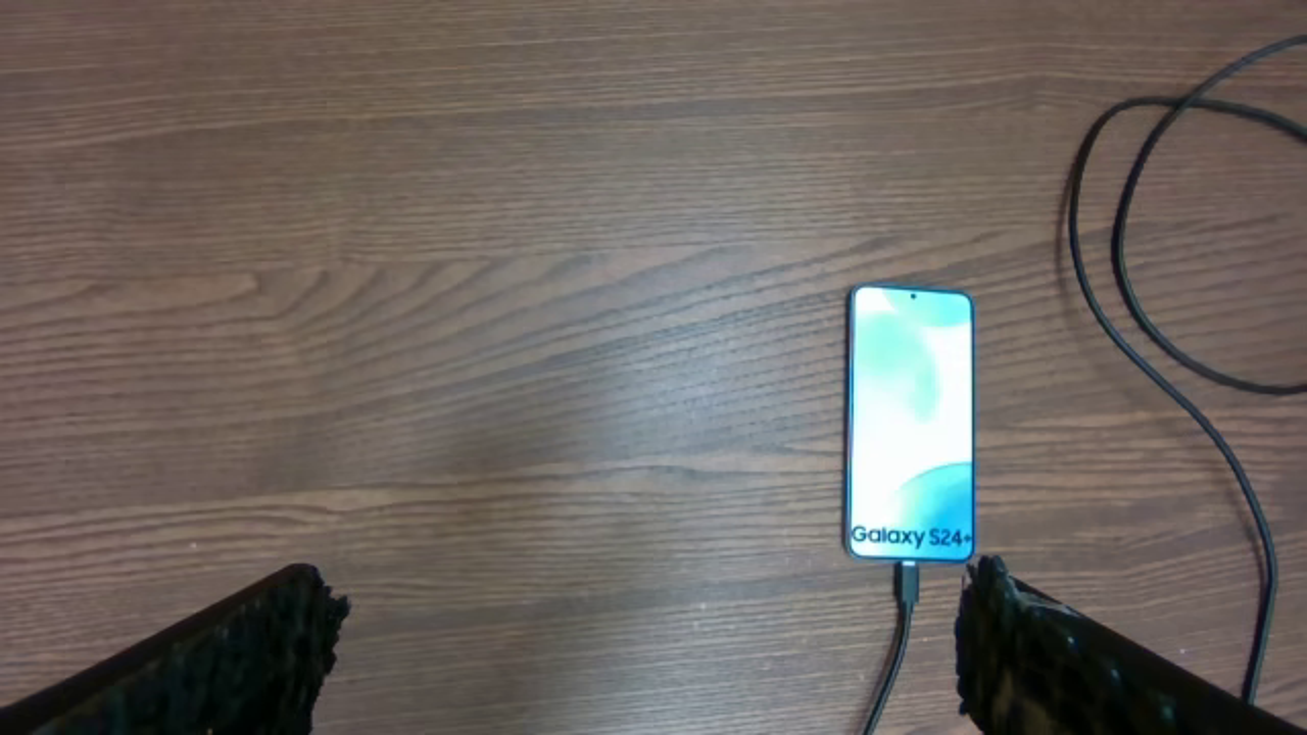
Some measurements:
Prompt: Give an estimate of the overall length of the phone. Report lengths in inches.
Response: 6.2

Prompt: Do you know how wide the phone is in inches?
Response: 2.9

Prompt: What's the camera depth reading for the phone in inches?
Response: 14.9

